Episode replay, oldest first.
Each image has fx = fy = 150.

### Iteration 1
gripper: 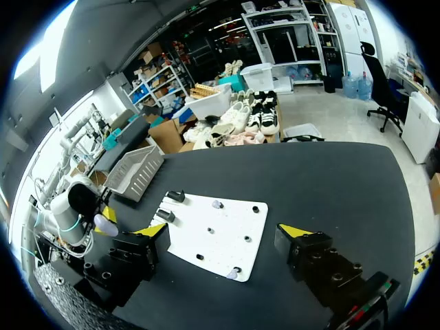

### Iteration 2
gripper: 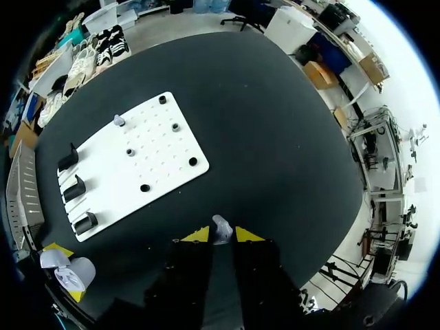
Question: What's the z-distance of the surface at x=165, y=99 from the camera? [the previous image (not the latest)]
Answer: 319.1 cm

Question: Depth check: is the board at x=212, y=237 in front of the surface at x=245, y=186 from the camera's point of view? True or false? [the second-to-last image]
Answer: True

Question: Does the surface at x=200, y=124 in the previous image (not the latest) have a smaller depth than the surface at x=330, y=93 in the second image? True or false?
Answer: True

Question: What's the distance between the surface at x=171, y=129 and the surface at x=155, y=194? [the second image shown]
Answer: 10.2 cm

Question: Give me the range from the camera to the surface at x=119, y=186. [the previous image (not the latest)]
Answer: 65.0 cm

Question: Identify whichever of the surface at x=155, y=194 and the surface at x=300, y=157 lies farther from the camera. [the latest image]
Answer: The surface at x=300, y=157

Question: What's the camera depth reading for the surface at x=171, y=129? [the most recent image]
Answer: 20.8 cm

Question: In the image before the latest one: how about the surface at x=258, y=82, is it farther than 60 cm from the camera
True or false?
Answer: True

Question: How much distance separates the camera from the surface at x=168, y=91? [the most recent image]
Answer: 22.3 cm

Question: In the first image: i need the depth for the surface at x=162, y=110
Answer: 337.5 cm

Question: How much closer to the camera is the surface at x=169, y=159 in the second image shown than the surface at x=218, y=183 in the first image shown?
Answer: 17.2 cm

